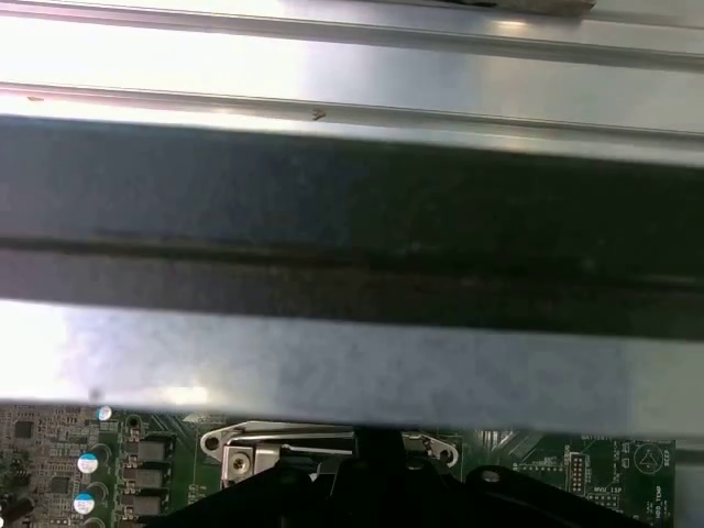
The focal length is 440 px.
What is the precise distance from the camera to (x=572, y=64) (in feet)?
0.705

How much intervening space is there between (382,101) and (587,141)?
10.3cm

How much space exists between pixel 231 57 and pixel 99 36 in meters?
0.063

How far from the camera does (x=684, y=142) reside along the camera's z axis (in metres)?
0.215

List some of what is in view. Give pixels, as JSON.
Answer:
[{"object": "case wall", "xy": [352, 220]}]

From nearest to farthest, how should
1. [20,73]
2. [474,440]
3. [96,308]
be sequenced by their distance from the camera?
[96,308] < [474,440] < [20,73]

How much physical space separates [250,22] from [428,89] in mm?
92

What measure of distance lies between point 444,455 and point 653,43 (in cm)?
22.4

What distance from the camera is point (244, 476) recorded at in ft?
0.543

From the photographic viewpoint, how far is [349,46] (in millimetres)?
211

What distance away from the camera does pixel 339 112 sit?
21.0 centimetres

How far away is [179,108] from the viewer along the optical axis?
206 mm

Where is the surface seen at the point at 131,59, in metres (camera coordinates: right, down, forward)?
(-0.103, -0.099, 0.205)

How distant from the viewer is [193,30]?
0.208 m

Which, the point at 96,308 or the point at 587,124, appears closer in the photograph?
the point at 96,308

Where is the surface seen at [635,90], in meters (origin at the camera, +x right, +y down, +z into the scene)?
(0.142, -0.089, 0.214)

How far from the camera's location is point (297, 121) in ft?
0.686

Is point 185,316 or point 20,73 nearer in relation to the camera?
point 185,316
